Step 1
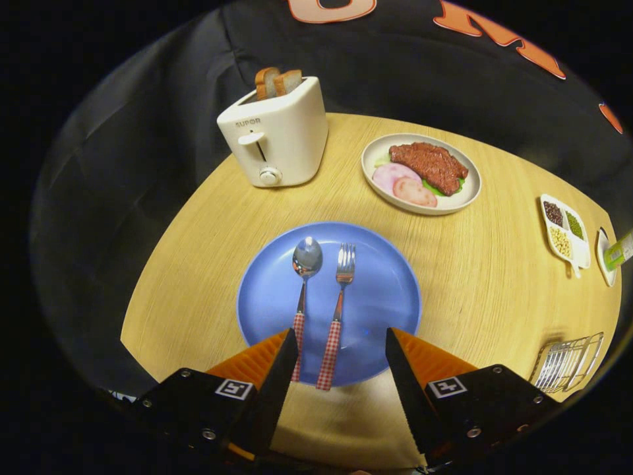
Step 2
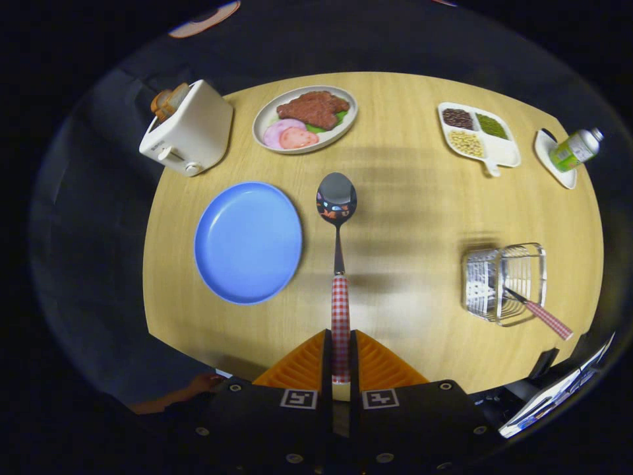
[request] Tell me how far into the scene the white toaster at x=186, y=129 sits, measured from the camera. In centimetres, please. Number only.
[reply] 28.1
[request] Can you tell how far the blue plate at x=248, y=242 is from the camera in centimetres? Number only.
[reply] 34.2
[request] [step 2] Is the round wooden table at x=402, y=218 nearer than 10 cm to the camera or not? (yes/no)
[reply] No.
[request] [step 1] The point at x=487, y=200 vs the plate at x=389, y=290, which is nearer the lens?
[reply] plate at x=389, y=290
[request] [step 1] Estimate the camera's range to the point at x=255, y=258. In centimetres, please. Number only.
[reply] 25.5
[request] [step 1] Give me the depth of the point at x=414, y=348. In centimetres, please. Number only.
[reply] 10.1
